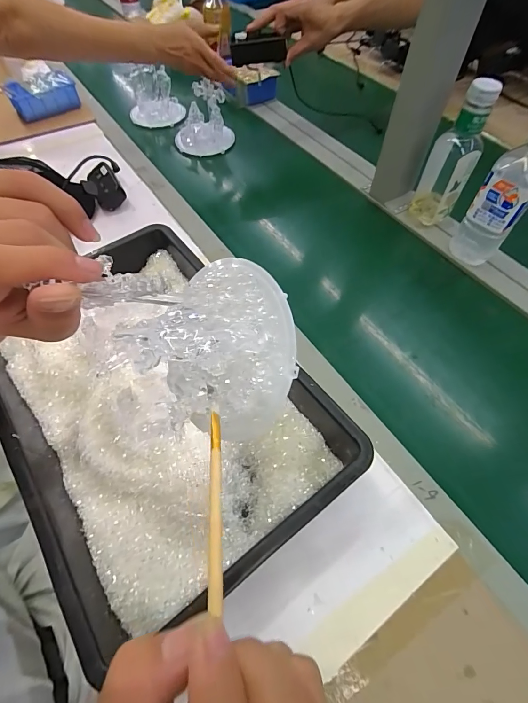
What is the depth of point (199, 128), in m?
0.686
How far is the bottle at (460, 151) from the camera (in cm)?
55.4
